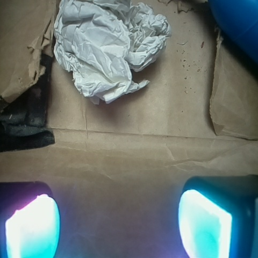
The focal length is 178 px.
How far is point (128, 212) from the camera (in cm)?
10.5
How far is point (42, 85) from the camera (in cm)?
10.3
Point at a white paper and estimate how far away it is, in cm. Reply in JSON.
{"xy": [107, 46], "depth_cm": 7.9}
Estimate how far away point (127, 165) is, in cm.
10.8
